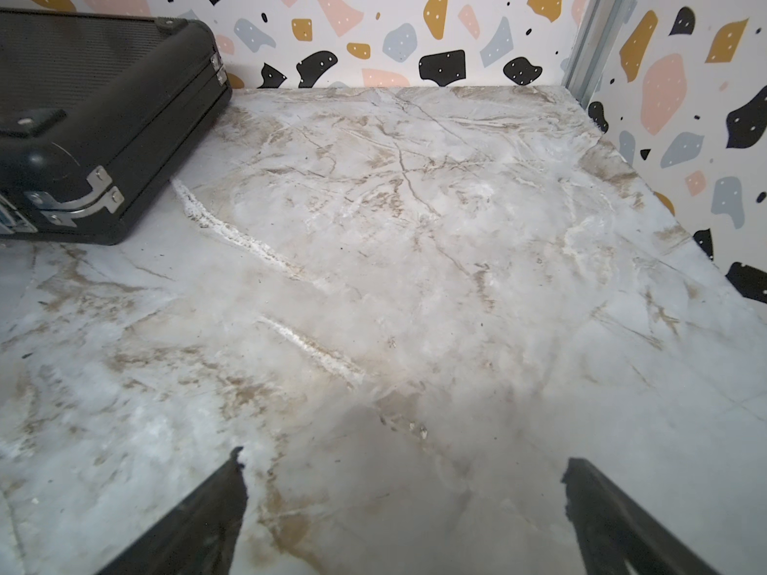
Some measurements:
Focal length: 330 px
Is the black briefcase near (x=71, y=111) to the gripper's left or to its right?
Answer:
left
Estimate the camera's range to the black briefcase near (x=71, y=111).
Answer:
approx. 7.3 inches
Quick one: in the hand's frame, is the black briefcase near (x=71, y=111) up or down from the tool line, and how far?
Answer:
3.5 inches up
